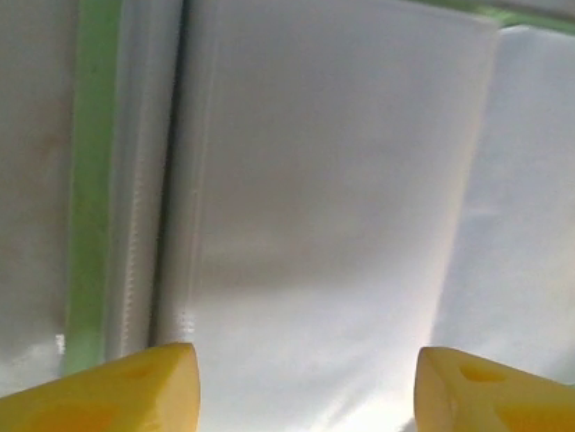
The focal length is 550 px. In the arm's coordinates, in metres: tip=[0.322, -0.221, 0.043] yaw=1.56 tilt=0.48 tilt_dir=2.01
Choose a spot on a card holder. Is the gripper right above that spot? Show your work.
Card holder: at (326, 212)
Where the gripper would land: (274, 330)
Gap right in the picture ≈ 0.011 m
Gap up in the picture ≈ 0.023 m
Picture right, in the arm's axes = (cos(yaw), sin(yaw)) = (cos(1.56), sin(1.56)) = (0.011, 1.000)
Picture up, in the arm's axes = (-sin(yaw), cos(yaw)) = (-1.000, 0.011)
Move = gap right × picture right + gap up × picture up = 0.011 × (0.011, 1.000) + 0.023 × (-1.000, 0.011) = (-0.023, 0.011) m
Goal = tip + move = (0.322, -0.221) + (-0.023, 0.011) = (0.299, -0.210) m
Distance to move = √((-0.023)² + 0.011²) = 0.025 m
Lined up (within 0.02 m)? 0.025 ≥ 0.02, so no
